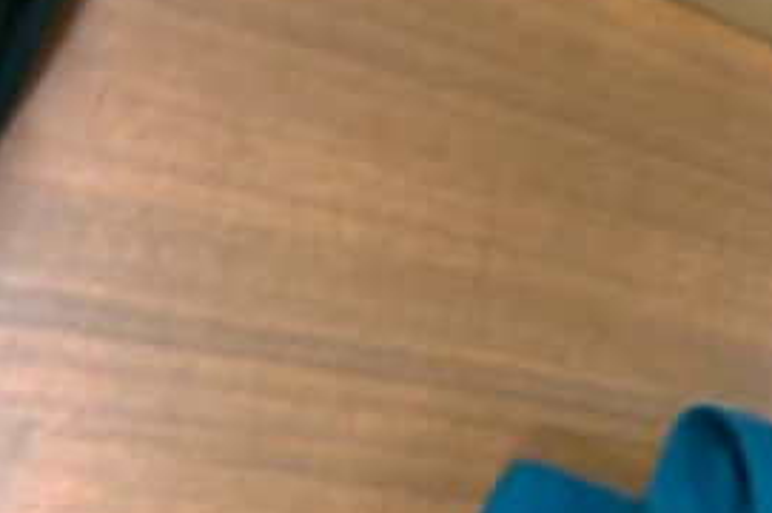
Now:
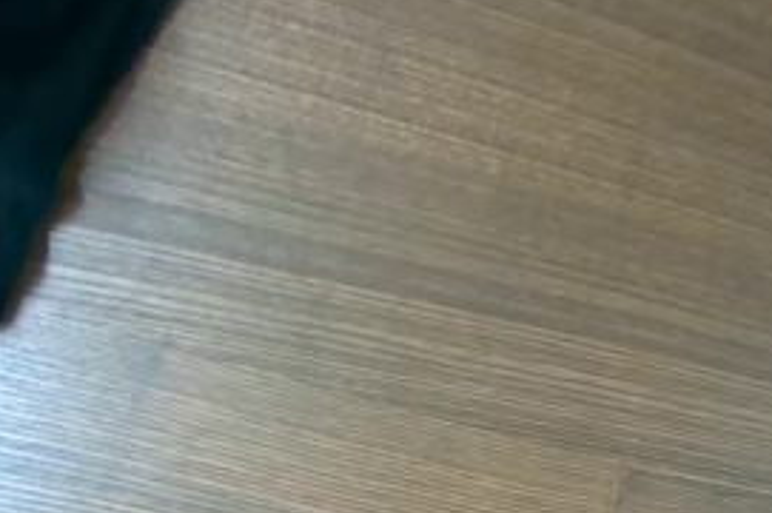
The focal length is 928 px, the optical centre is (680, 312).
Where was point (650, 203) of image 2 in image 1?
[507, 261]
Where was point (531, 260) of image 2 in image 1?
[393, 322]
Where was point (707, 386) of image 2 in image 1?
[571, 429]
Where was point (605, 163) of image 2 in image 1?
[462, 226]
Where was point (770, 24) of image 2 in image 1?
[614, 89]
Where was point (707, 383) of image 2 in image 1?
[571, 426]
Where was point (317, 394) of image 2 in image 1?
[184, 463]
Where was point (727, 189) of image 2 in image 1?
[581, 244]
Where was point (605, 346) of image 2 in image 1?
[469, 398]
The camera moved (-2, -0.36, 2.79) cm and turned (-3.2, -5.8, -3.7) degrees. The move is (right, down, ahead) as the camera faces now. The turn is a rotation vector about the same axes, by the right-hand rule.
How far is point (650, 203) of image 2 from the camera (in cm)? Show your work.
In image 1: (507, 261)
Lens distortion: small
Corrected for the turn = (507, 261) rotated by (3.2, 5.8, 3.7) degrees = (607, 202)
Shift in x = 607 − 650 = -43 px
Pixels from centre = 607 − 680 = -73 px
Depth = (focal length × move right − pixels from centre × move ahead) ÷ shift = (928 × (-2) − (-73) × 2.79) ÷ (-43) = (-1856 − (-203.67)) ÷ (-43) = -1652.33 ÷ (-43) = 38.4 cm
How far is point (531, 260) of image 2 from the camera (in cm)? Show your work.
In image 1: (393, 322)
Lens distortion: small
Corrected for the turn = (393, 322) rotated by (3.2, 5.8, 3.7) degrees = (494, 255)
Shift in x = 494 − 531 = -37 px
Pixels from centre = 494 − 680 = -186 px
Depth = (focal length × move right − pixels from centre × move ahead) ÷ shift = (928 × (-2) − (-186) × 2.79) ÷ (-37) = (-1856 − (-518.94)) ÷ (-37) = -1337.06 ÷ (-37) = 36.1 cm
